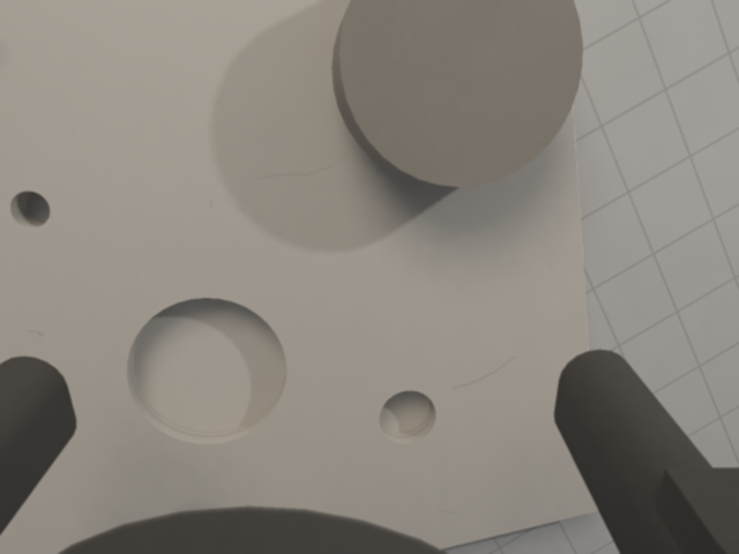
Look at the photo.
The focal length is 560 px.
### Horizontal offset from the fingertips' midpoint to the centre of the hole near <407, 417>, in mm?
41

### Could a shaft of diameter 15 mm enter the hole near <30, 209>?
nope

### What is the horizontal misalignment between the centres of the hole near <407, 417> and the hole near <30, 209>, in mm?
112

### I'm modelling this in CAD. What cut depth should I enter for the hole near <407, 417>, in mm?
7

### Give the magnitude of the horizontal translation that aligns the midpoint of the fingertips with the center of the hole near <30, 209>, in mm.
72

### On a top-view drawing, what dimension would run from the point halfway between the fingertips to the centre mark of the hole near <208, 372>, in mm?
29

